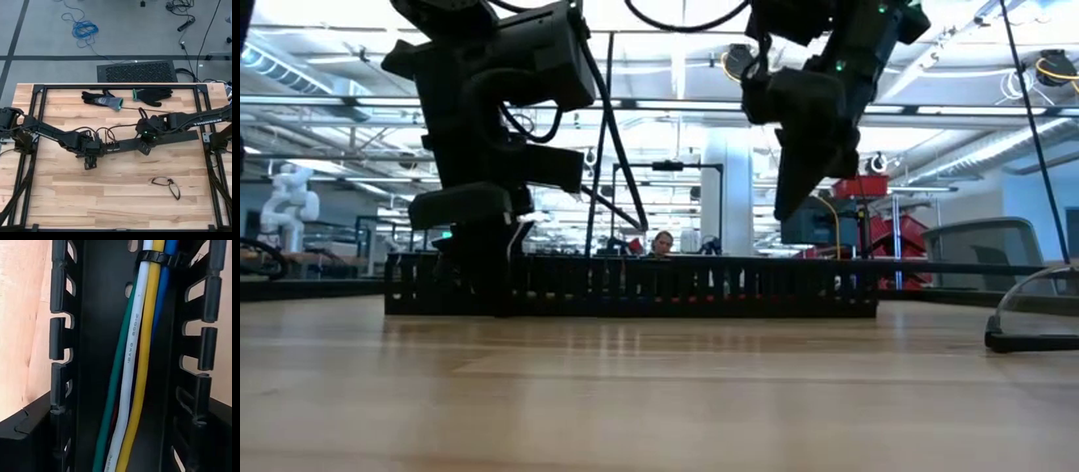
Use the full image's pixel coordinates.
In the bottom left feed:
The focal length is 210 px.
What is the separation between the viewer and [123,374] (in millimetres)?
90

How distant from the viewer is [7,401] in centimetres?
10.4

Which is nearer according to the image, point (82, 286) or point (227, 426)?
point (227, 426)

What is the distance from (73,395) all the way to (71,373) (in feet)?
0.04

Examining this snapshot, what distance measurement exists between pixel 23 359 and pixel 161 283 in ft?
0.24

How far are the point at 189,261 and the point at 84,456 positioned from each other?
101mm

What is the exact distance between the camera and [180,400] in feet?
0.31

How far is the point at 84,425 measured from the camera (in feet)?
0.33

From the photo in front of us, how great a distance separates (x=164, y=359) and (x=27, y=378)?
0.220 feet

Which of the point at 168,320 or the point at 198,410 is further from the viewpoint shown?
the point at 168,320

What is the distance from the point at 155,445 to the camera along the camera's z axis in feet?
0.34

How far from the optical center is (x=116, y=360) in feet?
0.31

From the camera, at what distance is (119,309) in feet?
0.32

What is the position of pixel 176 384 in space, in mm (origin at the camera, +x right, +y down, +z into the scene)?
(25, 12, 90)

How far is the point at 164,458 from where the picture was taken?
0.10 m

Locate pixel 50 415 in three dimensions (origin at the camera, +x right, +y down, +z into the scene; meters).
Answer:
(-0.023, 0.021, 0.071)
